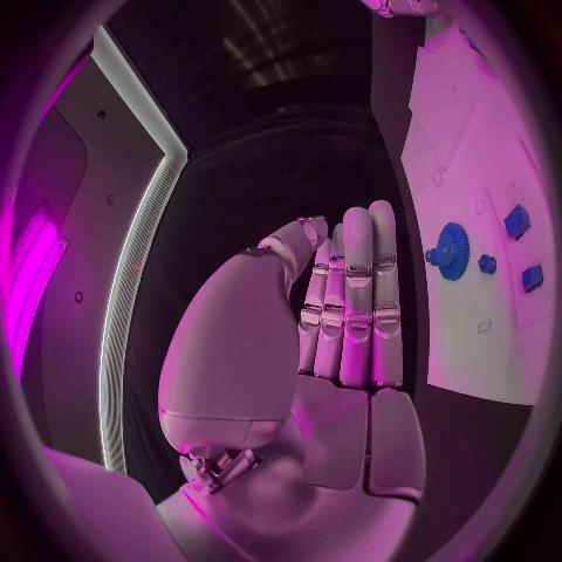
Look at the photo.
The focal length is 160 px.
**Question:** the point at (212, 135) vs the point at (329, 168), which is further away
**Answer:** The point at (212, 135).

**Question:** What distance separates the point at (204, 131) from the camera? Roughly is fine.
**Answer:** Approximately 1297 millimeters.

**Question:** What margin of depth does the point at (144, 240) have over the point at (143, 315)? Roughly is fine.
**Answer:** Approximately 176 millimeters.

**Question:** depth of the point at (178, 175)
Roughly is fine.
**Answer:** Approximately 1384 millimeters.

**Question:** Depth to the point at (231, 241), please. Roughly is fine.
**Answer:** Approximately 747 millimeters.

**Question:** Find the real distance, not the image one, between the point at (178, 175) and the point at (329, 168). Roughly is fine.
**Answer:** Approximately 1654 millimeters.

